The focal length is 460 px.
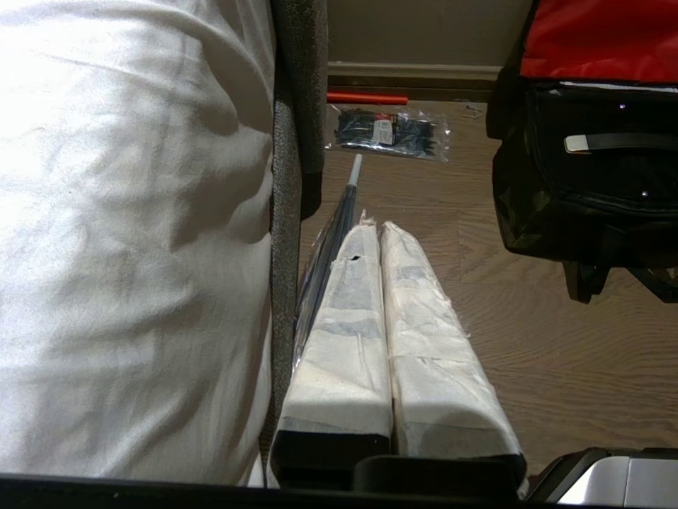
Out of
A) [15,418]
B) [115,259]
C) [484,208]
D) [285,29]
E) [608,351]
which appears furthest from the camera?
[484,208]

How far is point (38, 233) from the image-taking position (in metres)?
0.148

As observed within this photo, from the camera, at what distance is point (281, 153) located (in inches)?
18.36

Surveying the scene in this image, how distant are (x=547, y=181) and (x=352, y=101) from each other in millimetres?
395

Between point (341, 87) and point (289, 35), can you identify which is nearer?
point (289, 35)

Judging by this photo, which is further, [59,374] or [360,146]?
[360,146]

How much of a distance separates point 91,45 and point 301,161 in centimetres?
46.6

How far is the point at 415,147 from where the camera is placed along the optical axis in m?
0.834

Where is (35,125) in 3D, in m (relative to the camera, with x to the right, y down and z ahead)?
(-0.106, -0.045, 0.160)

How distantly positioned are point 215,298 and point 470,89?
0.764 m

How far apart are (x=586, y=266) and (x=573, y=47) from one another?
328 mm

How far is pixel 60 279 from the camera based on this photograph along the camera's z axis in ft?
0.485

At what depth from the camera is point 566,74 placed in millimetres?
707

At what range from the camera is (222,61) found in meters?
0.258

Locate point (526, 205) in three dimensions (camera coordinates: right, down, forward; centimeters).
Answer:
(27.2, -7.0, 68.6)

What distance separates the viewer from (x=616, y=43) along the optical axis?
0.686 meters

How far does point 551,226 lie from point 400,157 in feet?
0.932

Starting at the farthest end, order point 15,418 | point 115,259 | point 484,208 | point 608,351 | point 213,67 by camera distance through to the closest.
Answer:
1. point 484,208
2. point 608,351
3. point 213,67
4. point 115,259
5. point 15,418

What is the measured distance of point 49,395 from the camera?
0.451 feet

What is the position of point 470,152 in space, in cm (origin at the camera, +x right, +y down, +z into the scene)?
(23.2, -18.0, 83.5)

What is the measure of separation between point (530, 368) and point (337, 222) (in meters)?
0.365

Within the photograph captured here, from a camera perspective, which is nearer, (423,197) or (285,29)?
(285,29)

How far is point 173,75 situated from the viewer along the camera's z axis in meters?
0.208
